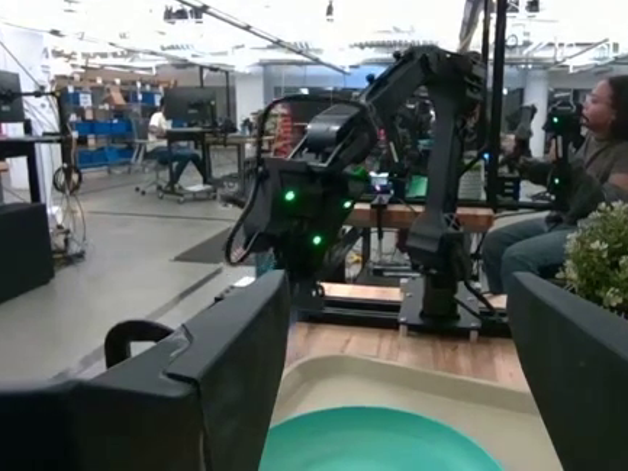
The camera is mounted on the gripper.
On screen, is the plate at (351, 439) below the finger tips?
Yes

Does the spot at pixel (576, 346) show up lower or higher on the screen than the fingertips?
Lower

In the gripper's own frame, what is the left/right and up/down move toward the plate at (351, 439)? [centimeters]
Left 2.6 centimeters, then down 27.0 centimeters

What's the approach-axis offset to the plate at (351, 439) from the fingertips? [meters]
~0.221 meters

